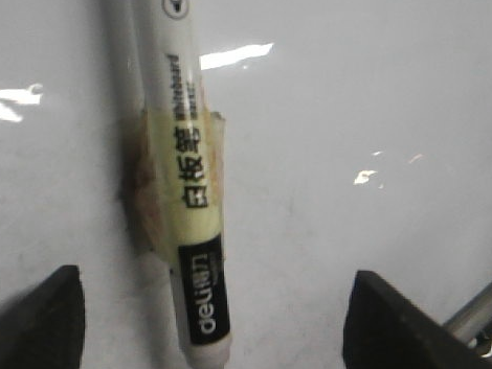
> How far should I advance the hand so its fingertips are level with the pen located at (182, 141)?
roughly 2.1 cm
